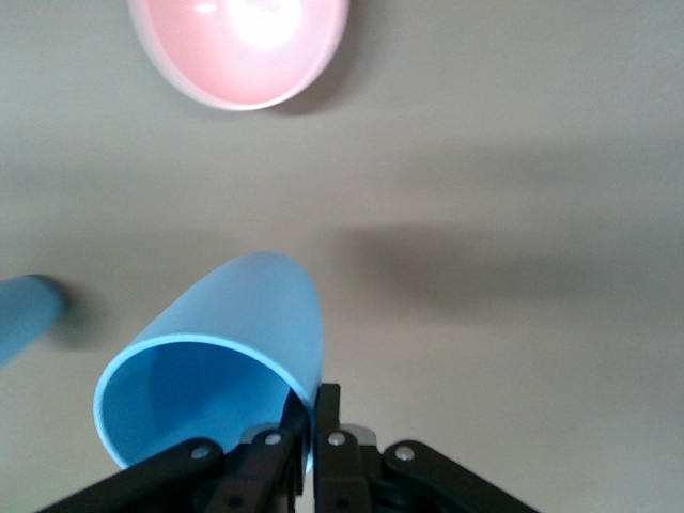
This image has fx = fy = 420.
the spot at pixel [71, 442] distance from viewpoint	49.6cm
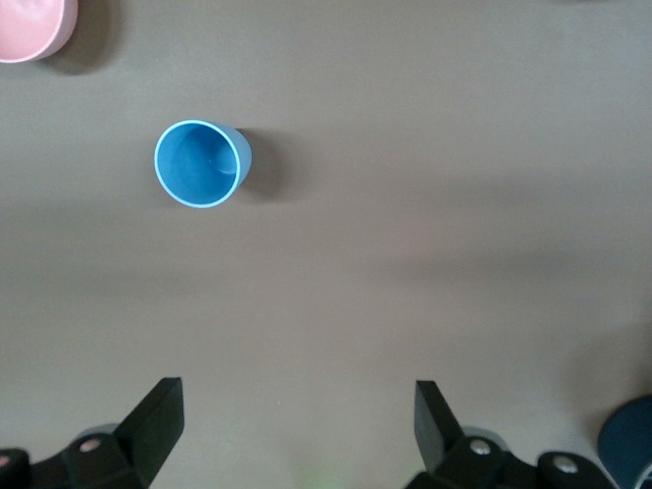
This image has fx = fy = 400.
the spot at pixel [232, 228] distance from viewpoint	48.4cm
